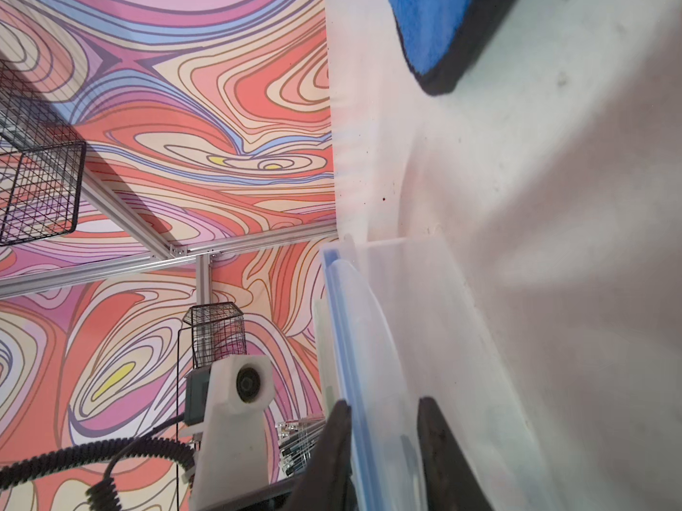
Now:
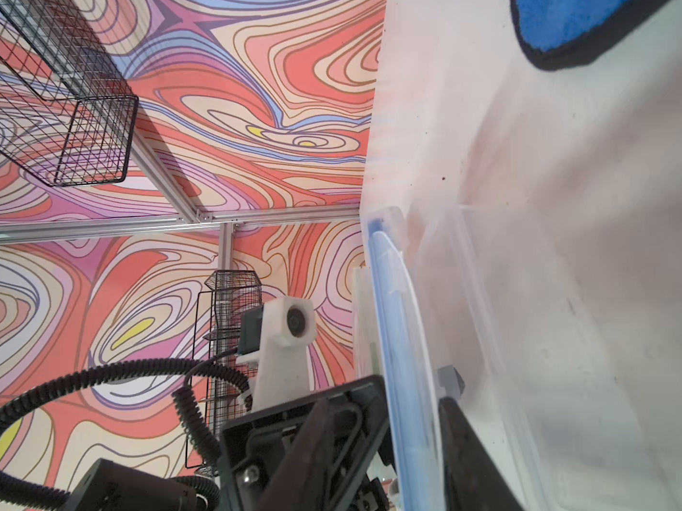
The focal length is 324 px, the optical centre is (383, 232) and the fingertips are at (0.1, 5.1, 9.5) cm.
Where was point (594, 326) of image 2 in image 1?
[503, 365]
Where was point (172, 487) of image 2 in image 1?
out of view
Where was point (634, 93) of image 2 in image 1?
[498, 119]
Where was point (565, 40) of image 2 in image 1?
[431, 65]
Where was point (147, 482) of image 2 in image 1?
out of view
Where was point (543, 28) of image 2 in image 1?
[419, 51]
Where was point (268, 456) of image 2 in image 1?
out of view
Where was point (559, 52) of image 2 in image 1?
[430, 76]
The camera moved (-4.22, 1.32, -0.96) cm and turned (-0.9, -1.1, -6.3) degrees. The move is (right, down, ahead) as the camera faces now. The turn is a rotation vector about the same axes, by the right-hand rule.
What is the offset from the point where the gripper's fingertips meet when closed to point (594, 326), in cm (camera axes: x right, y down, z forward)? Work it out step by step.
Match in image 1: (503, 365)
Lens distortion: small
Corrected for the turn = (503, 365) rotated by (0.9, 1.1, 6.3) degrees = (494, 373)
Disparity in x = 494 - 594 = -100 px
Pixels from centre = 494 - 383 = 111 px
Depth = (focal length * move right - pixels from centre * move ahead) / disparity = (324 * (-4.22) - 111 * (-0.96)) / (-100) = (-1367.28 - (-106.56)) / (-100) = -1260.72 / (-100) = 12.6 cm
Right of the camera ≈ 8.3 cm
Down from the camera ≈ 3.4 cm
Offset = (right, down, depth) - fingertips = (8.3, 3.4, 12.6) - (0.1, 5.1, 9.5) = (8.2, -1.7, 3.1) cm
Between the fingers? no
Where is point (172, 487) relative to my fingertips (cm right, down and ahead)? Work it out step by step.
Match in image 1: out of view, so can't triangulate
Depth ≈ 19.3 cm
Right of the camera ≈ -12.5 cm
Down from the camera ≈ 14.2 cm
Offset = (right, down, depth) - fingertips = (-12.5, 14.2, 19.3) - (0.1, 5.1, 9.5) = (-12.6, 9.1, 9.8) cm
Between the fingers? no
